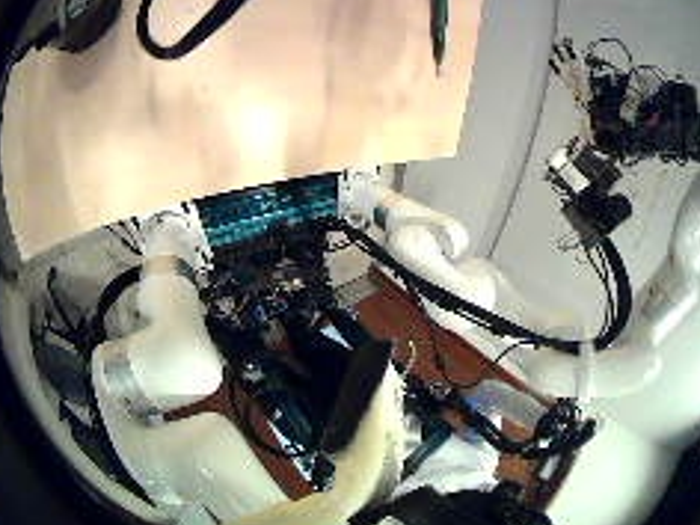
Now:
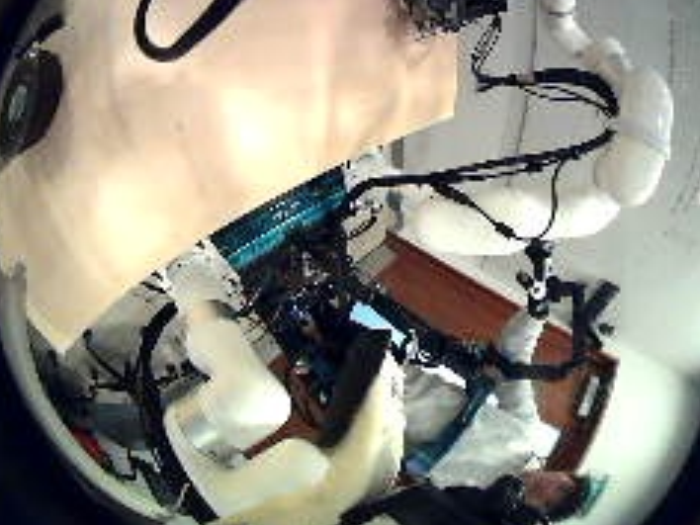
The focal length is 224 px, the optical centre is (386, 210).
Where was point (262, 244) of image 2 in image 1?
[243, 229]
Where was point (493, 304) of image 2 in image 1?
[465, 354]
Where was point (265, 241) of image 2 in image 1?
[247, 227]
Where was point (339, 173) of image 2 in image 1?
[335, 181]
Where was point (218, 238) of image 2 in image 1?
[203, 206]
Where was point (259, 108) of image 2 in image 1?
[276, 96]
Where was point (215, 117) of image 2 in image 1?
[236, 91]
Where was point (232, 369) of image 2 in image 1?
[173, 321]
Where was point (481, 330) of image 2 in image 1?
[448, 379]
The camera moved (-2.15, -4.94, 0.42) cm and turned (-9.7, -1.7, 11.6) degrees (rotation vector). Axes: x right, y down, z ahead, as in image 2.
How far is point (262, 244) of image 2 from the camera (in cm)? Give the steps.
In image 1: (243, 229)
Lens distortion: too large to triangulate
Estimated depth ≈ 44.8 cm
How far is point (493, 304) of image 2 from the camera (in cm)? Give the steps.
In image 1: (465, 354)
Lens distortion: too large to triangulate
Estimated depth ≈ 140.4 cm
